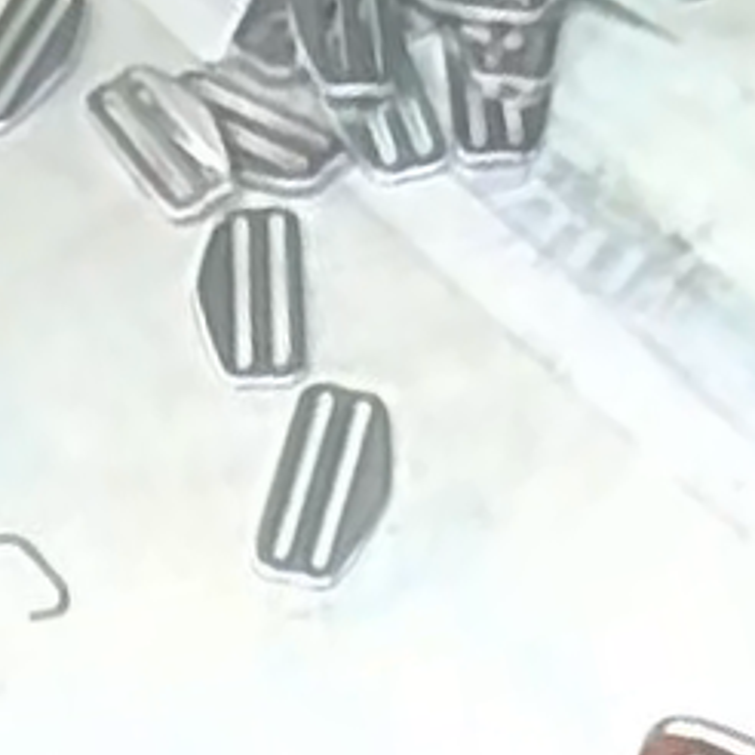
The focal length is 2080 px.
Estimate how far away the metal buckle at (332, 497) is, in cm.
53.3
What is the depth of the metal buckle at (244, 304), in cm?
56.5
